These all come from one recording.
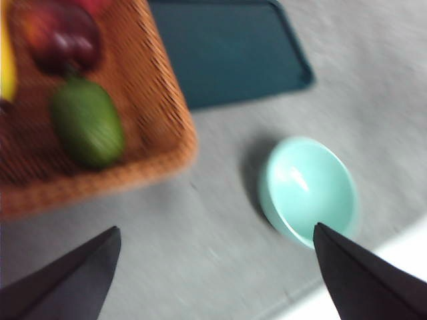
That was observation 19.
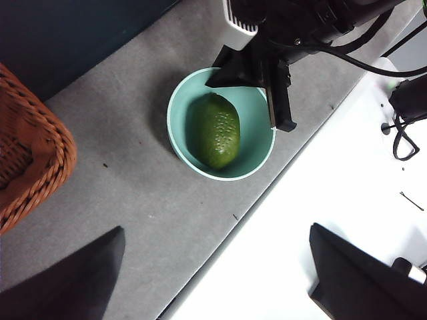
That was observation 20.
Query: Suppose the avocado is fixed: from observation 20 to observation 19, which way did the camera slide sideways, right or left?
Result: right
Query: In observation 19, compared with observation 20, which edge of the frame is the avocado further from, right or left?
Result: right
